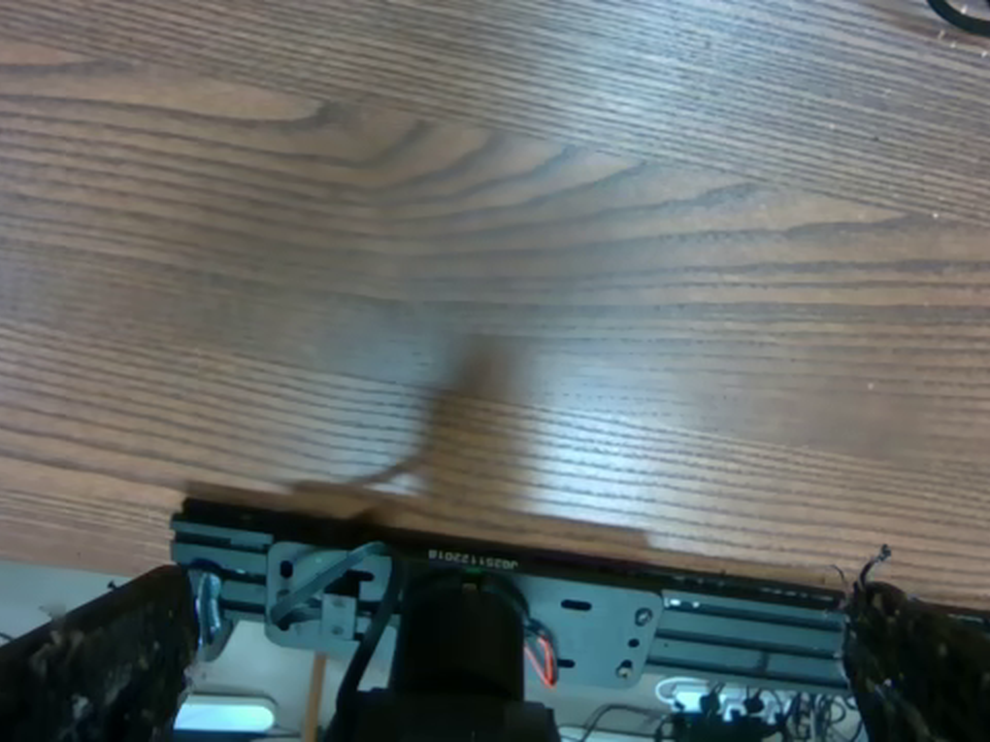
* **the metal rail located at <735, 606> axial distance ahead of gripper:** 20 centimetres
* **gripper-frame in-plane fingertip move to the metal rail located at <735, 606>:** Right 11 centimetres, down 20 centimetres
